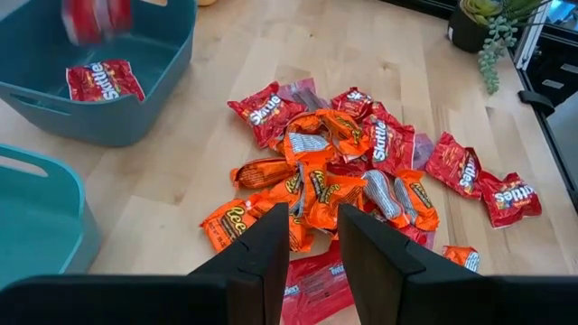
Input: Would 4.4 inches of travel straight ahead put the fingertips short of the red packet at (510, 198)?
(a) No
(b) Yes
Output: b
Input: Find the red packet in the image. Is the red wrapper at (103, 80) to the right or left of it?
(a) right
(b) left
Output: b
Input: Does the red packet appear to the left or to the right of the smooth teal plastic bin at (111, 123) in the frame?
(a) left
(b) right
Output: b
Input: i'm wondering: would 10 inches forward take the fingertips past the smooth teal plastic bin at (111, 123)?
(a) No
(b) Yes
Output: b
Input: For reaching the red packet, does the smooth teal plastic bin at (111, 123) go up or down in the picture?
(a) down
(b) up
Output: a
